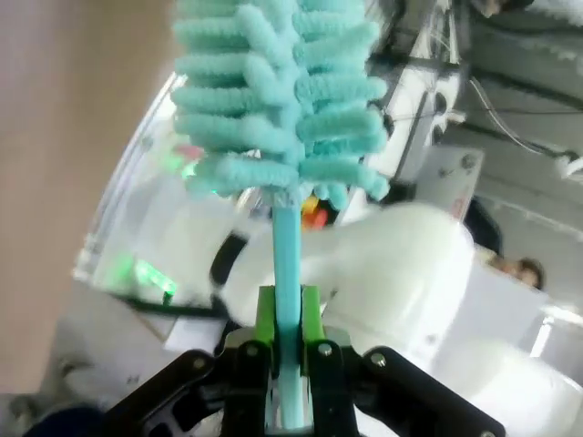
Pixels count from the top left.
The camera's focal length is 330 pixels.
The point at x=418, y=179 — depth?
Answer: 103 cm
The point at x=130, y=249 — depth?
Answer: 42 cm
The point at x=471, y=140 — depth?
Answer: 251 cm
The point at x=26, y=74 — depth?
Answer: 16 cm
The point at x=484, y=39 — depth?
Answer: 259 cm
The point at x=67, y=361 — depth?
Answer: 110 cm
